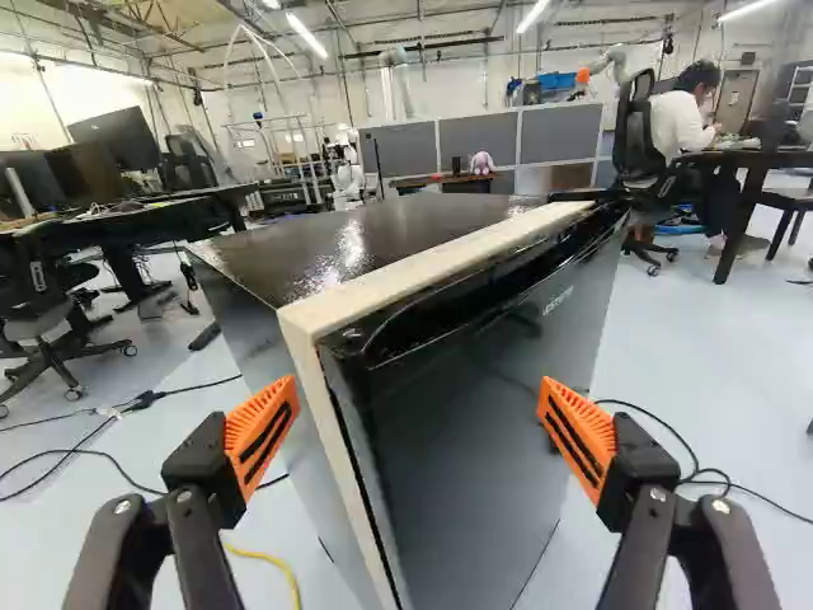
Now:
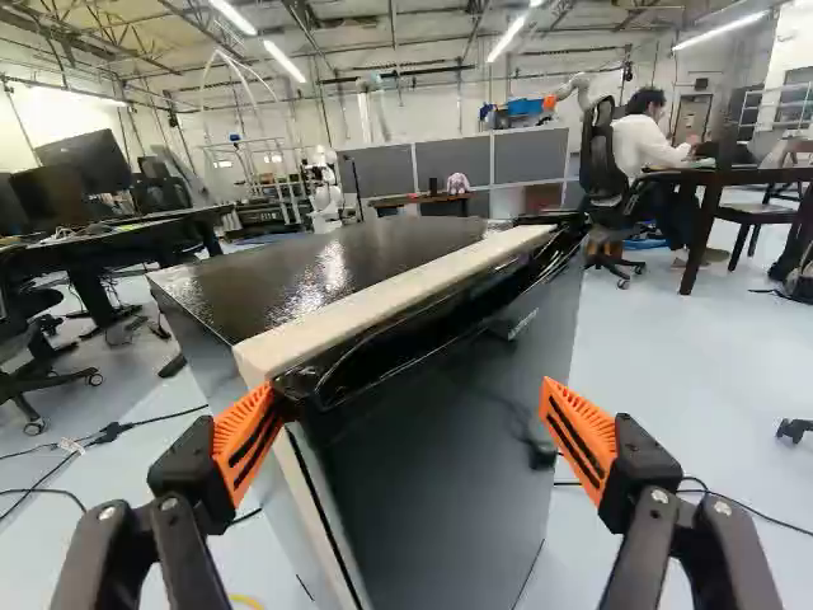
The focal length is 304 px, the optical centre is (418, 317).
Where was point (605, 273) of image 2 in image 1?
[634, 259]
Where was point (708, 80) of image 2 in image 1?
[755, 54]
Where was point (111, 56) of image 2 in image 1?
[137, 33]
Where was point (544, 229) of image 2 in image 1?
[578, 206]
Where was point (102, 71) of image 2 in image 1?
[129, 49]
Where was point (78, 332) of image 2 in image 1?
[112, 305]
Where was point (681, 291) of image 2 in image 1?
[715, 280]
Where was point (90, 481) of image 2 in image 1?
[128, 444]
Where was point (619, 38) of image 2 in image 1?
[660, 7]
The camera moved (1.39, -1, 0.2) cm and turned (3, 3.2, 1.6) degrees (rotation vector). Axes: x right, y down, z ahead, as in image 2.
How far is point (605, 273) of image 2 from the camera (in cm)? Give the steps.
Same point in image 1: (634, 259)
Lens distortion: small
Corrected for the turn = (634, 259) rotated by (-3, -3.2, -1.6) degrees = (606, 272)
Shift in x = 606 - 605 = 1 px, too small to triangulate
Depth by eye ≈ 247.0 cm
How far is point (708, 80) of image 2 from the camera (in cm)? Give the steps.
Same point in image 1: (755, 54)
Lens distortion: too large to triangulate
Depth by eye ≈ 568.8 cm
